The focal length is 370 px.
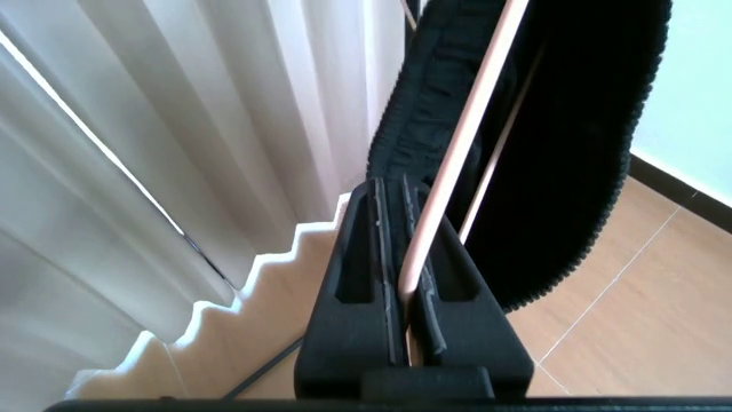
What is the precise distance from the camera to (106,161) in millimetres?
696

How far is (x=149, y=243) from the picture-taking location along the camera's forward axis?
35.39 inches

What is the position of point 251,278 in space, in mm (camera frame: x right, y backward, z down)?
(-374, -1255, 243)

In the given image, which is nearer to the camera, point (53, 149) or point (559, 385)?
point (53, 149)

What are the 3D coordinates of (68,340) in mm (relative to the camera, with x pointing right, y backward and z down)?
(-717, -901, 327)

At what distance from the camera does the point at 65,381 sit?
974 mm

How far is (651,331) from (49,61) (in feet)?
4.931

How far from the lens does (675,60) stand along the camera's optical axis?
108.4cm

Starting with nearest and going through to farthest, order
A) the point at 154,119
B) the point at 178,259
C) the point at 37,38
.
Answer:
the point at 37,38 < the point at 154,119 < the point at 178,259

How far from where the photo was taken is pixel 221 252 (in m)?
1.068

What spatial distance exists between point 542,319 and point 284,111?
94.4cm

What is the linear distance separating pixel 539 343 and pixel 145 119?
114.1cm

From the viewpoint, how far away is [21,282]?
730 mm

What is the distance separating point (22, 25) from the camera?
1.653 feet

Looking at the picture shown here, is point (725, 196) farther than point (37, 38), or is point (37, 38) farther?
point (725, 196)

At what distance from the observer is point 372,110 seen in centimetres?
106.4

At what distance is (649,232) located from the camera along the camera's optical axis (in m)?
1.245

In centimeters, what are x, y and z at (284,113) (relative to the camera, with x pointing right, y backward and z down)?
(-18.4, -88.0, -21.8)

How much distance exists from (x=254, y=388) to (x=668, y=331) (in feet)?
3.908

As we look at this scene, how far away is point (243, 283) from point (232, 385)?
0.309 m

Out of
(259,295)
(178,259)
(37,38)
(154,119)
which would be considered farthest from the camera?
(259,295)

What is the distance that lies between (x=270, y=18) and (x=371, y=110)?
1.370ft

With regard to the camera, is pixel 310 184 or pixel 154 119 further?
pixel 310 184
